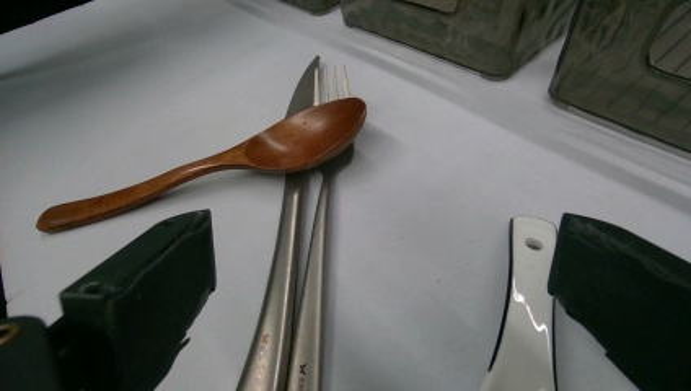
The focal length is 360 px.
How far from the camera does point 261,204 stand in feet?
0.579

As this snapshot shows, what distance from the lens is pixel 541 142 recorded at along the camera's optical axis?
173mm

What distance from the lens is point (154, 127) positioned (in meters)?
0.238

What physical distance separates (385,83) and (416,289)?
0.140 m

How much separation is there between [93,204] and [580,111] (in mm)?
259

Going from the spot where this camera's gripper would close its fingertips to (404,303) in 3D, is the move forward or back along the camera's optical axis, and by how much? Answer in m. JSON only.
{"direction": "forward", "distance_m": 0.020}

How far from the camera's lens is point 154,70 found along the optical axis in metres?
0.295

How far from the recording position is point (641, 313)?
0.214ft

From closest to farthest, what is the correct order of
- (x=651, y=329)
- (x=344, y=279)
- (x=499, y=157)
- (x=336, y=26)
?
(x=651, y=329), (x=344, y=279), (x=499, y=157), (x=336, y=26)

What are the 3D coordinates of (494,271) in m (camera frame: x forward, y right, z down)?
(0.135, 0.057, 0.029)

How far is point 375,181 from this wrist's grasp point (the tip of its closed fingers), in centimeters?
6.4

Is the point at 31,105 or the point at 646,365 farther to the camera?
the point at 31,105

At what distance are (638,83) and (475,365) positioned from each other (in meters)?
0.139

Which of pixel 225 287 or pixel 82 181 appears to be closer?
pixel 225 287

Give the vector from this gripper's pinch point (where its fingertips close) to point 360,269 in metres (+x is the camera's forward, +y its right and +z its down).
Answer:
(0.033, -0.002, 0.024)

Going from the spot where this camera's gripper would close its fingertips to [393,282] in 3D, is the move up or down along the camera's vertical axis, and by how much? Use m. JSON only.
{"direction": "down", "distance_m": 0.028}

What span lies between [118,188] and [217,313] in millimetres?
114

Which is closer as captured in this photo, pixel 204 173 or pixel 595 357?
pixel 595 357

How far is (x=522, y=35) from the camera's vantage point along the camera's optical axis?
0.193 metres

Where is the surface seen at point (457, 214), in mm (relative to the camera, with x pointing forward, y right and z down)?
(155, 49, 8)

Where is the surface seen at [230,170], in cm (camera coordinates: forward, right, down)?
(19.7, -6.4, -1.4)

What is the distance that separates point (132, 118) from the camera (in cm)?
25.1

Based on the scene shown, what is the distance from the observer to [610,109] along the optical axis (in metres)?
0.168

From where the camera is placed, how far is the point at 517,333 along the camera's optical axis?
108 mm

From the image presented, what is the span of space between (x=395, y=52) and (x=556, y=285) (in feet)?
0.675

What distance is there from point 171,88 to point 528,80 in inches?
9.76

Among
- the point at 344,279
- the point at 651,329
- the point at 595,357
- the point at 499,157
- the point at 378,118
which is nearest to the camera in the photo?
the point at 651,329
